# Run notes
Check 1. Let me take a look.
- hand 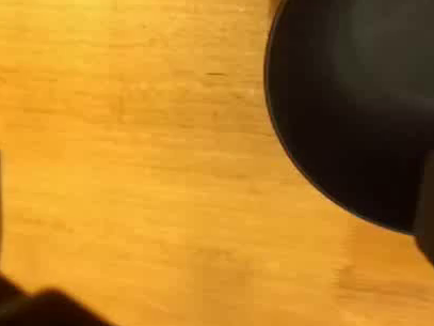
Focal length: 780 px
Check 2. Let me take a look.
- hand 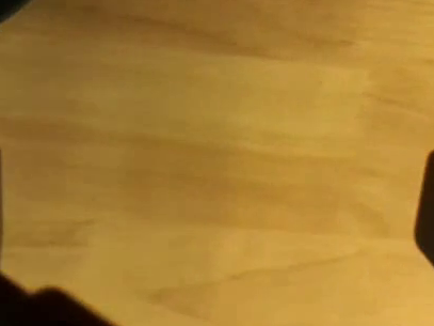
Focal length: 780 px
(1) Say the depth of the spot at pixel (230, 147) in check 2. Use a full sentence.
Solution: Relative to the camera, the spot at pixel (230, 147) in check 2 sits at a depth of 342 mm.
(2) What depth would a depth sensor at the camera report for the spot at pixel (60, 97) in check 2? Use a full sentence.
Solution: The spot at pixel (60, 97) in check 2 is at a depth of 312 mm.
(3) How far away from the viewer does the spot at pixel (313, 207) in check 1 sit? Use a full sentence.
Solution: The depth at the spot at pixel (313, 207) in check 1 is 469 mm.
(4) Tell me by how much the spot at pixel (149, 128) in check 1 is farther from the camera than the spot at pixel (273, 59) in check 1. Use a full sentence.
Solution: The camera's distance to the spot at pixel (149, 128) in check 1 is greater than its distance to the spot at pixel (273, 59) in check 1 by 95 mm.
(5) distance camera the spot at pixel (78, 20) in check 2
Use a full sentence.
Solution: Seen from the camera, the spot at pixel (78, 20) in check 2 lies at a depth of 303 mm.
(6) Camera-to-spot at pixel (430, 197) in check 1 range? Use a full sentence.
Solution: The spot at pixel (430, 197) in check 1 is at a depth of 169 mm.
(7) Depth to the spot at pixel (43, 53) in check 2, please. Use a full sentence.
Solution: Relative to the camera, the spot at pixel (43, 53) in check 2 sits at a depth of 304 mm.
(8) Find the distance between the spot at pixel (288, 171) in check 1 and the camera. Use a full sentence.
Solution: The range from the camera to the spot at pixel (288, 171) in check 1 is 458 mm.
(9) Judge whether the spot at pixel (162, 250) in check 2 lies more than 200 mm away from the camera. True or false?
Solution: true
